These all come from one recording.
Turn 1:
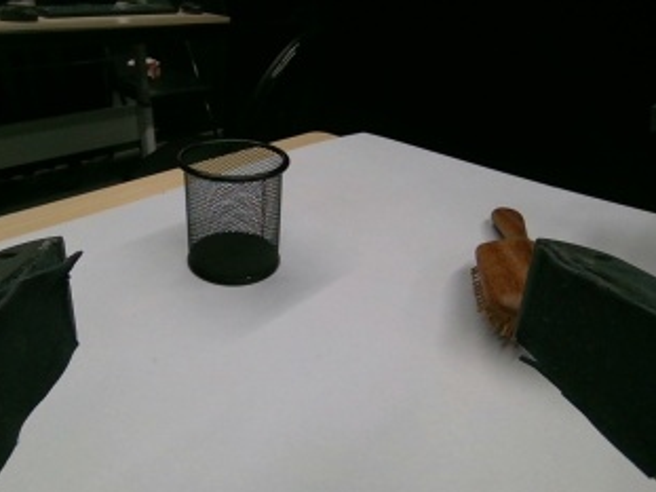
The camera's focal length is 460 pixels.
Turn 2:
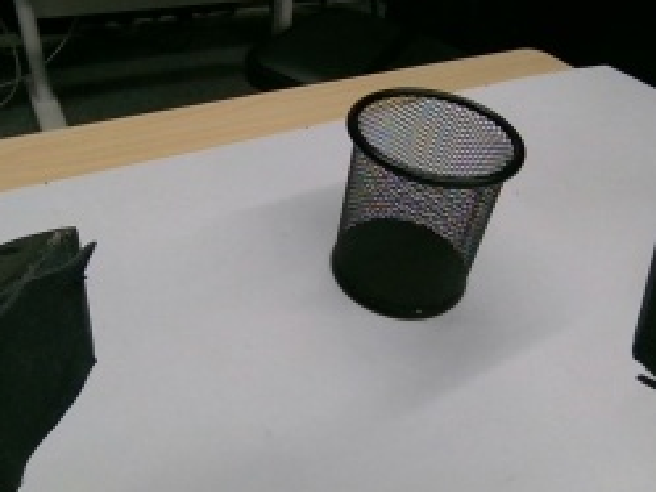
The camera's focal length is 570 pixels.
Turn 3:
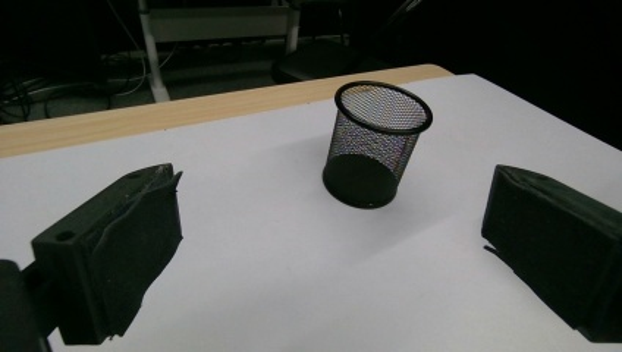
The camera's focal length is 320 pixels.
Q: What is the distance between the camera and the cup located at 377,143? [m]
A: Estimated at 0.271m.
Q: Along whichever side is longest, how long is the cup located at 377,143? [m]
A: Estimated 0.128m.
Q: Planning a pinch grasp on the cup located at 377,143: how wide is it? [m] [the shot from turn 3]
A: I'd say 0.072m.
